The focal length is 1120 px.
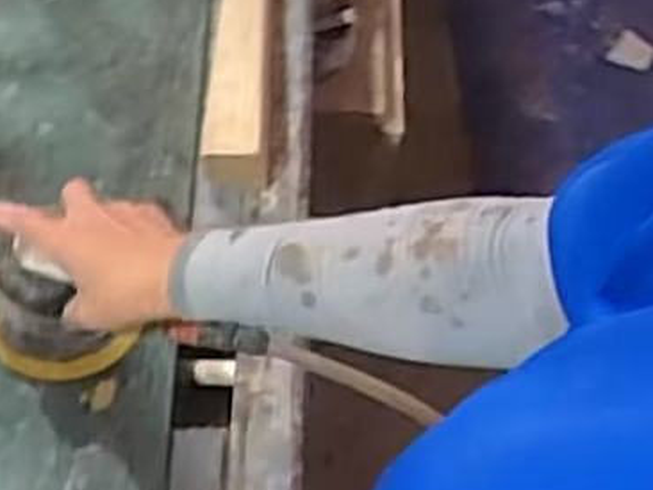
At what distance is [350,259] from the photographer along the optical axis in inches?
22.38

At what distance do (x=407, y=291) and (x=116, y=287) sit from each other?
190 mm

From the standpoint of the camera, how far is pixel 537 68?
190.9 cm

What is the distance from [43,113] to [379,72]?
0.371 metres

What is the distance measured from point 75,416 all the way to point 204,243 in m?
0.198

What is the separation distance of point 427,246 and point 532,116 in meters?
1.361

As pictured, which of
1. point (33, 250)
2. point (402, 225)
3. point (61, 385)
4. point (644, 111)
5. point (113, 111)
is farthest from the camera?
point (644, 111)

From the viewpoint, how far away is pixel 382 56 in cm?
111.7

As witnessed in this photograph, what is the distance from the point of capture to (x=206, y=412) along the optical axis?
31.10 inches

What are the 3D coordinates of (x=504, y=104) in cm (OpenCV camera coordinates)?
(28.4, -22.9, 186.0)

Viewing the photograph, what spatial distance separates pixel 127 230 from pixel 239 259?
91 millimetres

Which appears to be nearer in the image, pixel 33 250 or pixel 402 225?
pixel 402 225

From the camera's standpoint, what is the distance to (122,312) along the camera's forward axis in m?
0.654

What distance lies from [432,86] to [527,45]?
7.12 inches

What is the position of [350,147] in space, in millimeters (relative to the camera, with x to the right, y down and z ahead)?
(37, -153, 1767)

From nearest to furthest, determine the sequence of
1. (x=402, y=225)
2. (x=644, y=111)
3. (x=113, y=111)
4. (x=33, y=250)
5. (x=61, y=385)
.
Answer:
(x=402, y=225) < (x=33, y=250) < (x=61, y=385) < (x=113, y=111) < (x=644, y=111)

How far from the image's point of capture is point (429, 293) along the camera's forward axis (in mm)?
542

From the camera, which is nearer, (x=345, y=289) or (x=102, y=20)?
(x=345, y=289)

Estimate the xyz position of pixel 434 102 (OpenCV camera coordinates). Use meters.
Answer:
(0.179, -0.240, 1.911)

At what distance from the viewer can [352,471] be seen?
5.432ft

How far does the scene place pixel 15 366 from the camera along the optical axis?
746mm

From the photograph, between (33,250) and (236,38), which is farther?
(236,38)

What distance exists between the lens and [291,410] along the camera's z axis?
0.753 meters
